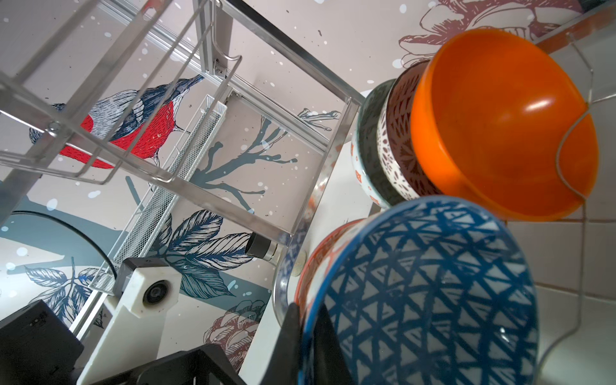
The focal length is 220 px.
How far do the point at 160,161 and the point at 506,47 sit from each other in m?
0.67

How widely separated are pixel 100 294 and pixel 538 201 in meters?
0.72

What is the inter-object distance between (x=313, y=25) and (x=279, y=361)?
0.47 m

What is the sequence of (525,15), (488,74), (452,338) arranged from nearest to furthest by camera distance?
(452,338)
(488,74)
(525,15)

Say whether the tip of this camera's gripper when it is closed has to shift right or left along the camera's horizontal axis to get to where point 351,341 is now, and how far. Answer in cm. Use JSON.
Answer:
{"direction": "right", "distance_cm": 2.6}

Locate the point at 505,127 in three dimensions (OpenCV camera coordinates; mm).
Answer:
(137, -40, 149)

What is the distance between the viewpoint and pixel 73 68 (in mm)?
517

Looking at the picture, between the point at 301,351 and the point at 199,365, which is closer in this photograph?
the point at 301,351

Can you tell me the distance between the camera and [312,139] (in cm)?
70.8

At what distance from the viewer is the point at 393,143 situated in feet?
0.46

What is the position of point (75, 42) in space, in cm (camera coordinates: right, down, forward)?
(-55.9, -33.2, 52.0)

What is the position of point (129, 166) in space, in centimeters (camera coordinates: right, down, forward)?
(-12.7, -1.5, 15.4)

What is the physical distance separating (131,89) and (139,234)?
0.35 m

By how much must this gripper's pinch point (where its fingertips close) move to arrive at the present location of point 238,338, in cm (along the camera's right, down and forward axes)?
(-19.1, 34.2, 51.4)

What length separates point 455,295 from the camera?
0.413 feet

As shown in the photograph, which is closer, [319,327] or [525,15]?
[319,327]

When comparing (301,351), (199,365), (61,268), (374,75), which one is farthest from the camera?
(61,268)

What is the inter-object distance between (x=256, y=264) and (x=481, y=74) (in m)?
0.63

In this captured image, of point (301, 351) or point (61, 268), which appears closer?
point (301, 351)

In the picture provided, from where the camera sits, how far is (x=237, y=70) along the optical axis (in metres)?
0.60

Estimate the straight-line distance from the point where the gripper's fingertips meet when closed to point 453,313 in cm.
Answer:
9.3

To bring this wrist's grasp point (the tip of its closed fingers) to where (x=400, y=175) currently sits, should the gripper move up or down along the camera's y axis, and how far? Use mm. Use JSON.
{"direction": "up", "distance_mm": 59}

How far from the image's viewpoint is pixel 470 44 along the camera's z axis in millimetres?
134

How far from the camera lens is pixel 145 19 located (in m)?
0.16

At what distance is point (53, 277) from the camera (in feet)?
1.57

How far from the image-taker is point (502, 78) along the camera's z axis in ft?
0.48
